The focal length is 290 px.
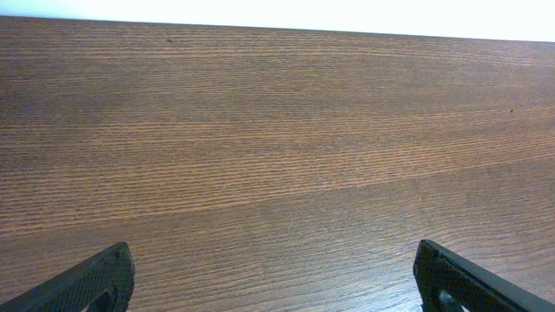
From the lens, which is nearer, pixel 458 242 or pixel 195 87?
pixel 195 87

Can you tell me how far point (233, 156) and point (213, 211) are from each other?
0.04 m

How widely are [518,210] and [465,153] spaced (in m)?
0.08

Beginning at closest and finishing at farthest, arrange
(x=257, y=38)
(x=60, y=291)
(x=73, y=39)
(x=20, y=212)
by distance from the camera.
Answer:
(x=60, y=291), (x=20, y=212), (x=73, y=39), (x=257, y=38)

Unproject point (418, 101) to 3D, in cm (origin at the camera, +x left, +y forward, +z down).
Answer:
(-14.2, 29.3, -5.5)

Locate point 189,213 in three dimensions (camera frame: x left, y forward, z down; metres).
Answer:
(0.062, 0.206, 0.041)

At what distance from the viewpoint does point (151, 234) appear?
19.6cm

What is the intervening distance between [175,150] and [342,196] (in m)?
0.14

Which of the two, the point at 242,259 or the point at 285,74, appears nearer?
the point at 242,259

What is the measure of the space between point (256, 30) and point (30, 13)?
165 mm

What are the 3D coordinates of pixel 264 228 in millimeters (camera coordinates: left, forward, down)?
(10, 220, 54)

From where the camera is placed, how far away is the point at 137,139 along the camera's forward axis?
0.21 m

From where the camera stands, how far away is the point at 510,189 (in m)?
0.30

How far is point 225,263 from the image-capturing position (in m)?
0.21

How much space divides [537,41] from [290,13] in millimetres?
354

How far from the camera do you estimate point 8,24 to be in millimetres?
198

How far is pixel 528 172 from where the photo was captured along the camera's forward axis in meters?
0.32

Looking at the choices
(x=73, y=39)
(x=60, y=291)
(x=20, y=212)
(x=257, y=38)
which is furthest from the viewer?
(x=257, y=38)

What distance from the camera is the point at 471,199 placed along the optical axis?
0.29m

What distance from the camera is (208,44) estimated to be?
0.782 ft

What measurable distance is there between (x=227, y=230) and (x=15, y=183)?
136 mm

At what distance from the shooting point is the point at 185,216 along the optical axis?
0.20m
